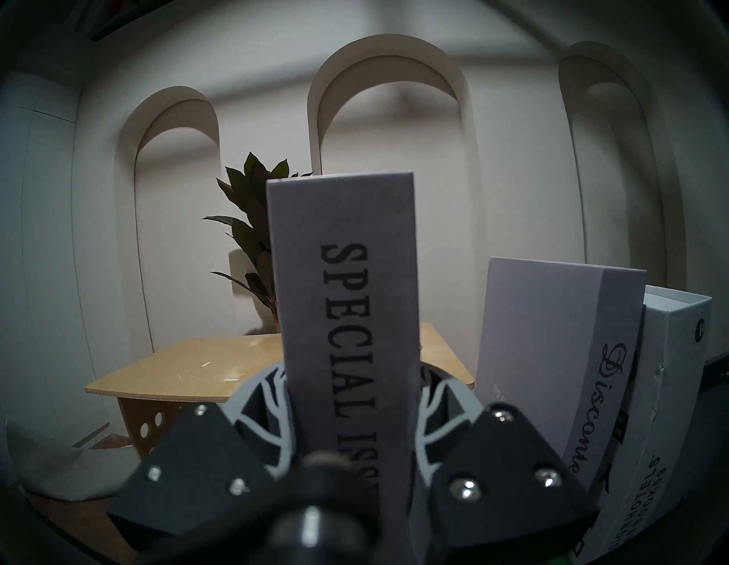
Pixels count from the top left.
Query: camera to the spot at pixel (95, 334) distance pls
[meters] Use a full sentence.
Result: The spot at pixel (95, 334) lies at roughly 1.54 m from the camera.
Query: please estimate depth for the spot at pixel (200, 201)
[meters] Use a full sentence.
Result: The depth of the spot at pixel (200, 201) is 1.58 m.
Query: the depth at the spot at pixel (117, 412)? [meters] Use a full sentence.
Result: The spot at pixel (117, 412) has a depth from the camera of 1.59 m.
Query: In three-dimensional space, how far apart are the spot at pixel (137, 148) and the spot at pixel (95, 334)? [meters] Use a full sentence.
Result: As the crow flies, the spot at pixel (137, 148) to the spot at pixel (95, 334) is 1.27 m.
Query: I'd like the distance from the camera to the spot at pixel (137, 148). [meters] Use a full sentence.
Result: The spot at pixel (137, 148) sits 1.60 m from the camera.
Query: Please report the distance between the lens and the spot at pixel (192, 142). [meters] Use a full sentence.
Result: The distance between the lens and the spot at pixel (192, 142) is 1.56 m.
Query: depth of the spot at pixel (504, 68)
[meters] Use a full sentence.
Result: The spot at pixel (504, 68) is at a depth of 1.18 m.
